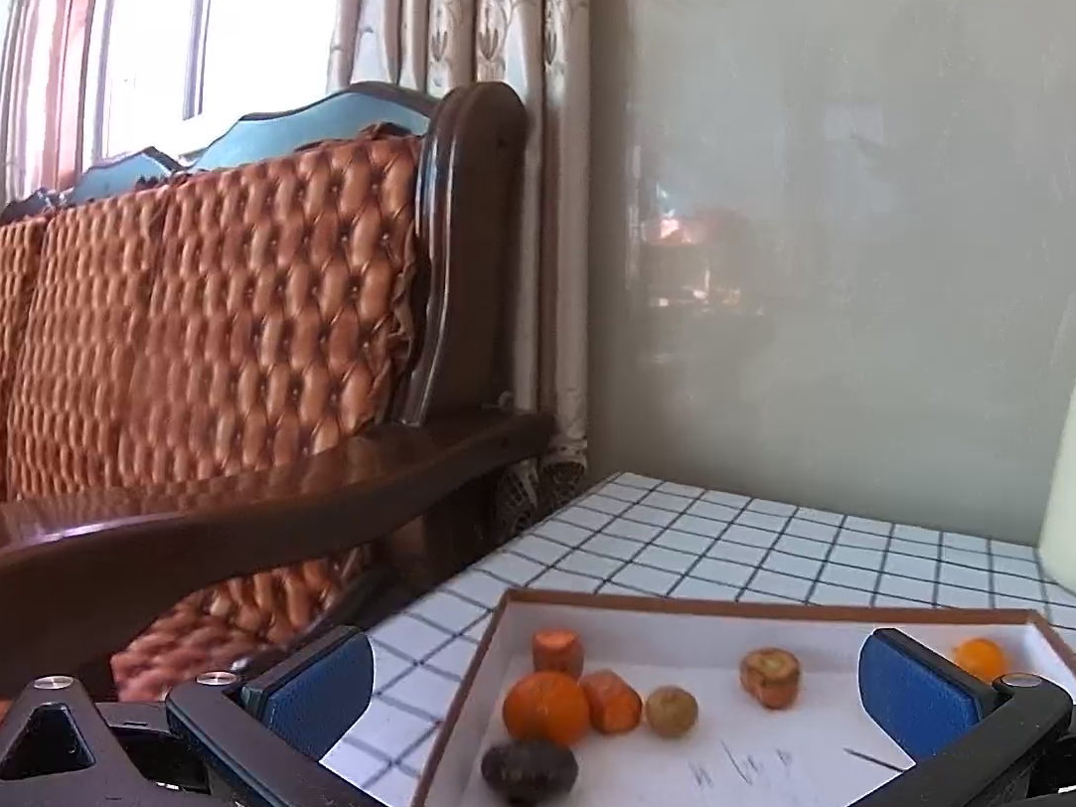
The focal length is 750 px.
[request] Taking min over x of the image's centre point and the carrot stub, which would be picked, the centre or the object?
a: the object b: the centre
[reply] b
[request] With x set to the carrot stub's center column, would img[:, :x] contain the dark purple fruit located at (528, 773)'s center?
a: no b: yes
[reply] b
